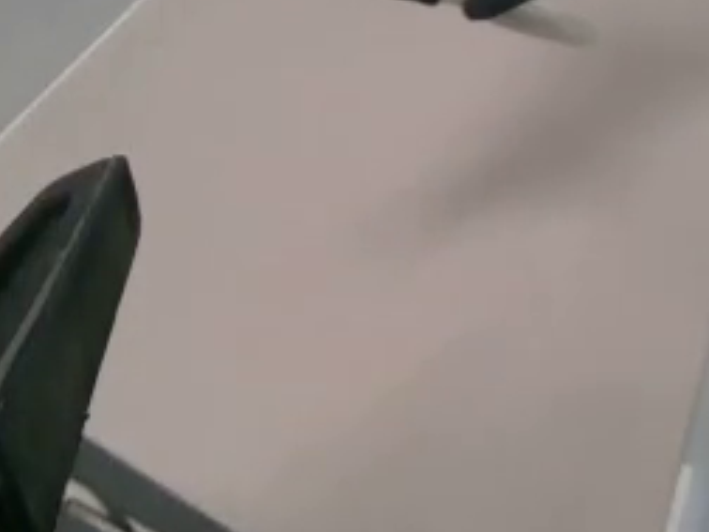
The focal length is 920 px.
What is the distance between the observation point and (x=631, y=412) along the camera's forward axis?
447 millimetres

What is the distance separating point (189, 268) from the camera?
600 mm

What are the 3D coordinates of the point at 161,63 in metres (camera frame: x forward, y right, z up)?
(0.803, -0.166, 0.176)

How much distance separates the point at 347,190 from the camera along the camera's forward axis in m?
0.62

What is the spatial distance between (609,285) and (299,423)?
18.7 centimetres

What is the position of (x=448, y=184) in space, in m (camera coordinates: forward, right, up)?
(0.602, 0.063, 0.054)

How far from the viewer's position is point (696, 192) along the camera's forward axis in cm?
54.7

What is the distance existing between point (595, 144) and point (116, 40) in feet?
1.53

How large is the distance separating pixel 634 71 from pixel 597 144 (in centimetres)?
8.9

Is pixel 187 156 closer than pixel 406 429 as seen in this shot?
No

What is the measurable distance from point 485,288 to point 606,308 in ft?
0.23

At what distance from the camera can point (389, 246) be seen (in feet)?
1.88

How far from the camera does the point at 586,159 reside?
59.1 centimetres

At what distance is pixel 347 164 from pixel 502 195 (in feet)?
0.39

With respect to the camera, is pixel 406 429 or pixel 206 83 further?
pixel 206 83

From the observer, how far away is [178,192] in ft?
2.18

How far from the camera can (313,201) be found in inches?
24.48

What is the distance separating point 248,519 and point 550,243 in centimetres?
23.4

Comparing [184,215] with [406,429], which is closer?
[406,429]

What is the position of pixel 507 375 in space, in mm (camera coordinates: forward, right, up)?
(480, 81, -58)

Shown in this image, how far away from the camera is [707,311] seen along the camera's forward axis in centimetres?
47.9
